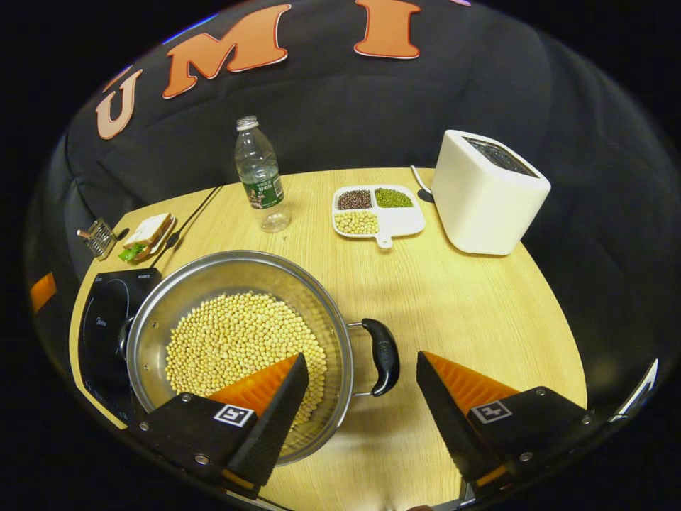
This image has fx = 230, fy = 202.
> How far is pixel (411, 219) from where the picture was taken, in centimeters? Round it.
around 36 cm
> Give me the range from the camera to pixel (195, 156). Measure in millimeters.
around 483 mm
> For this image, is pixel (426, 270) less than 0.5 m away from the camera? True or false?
true
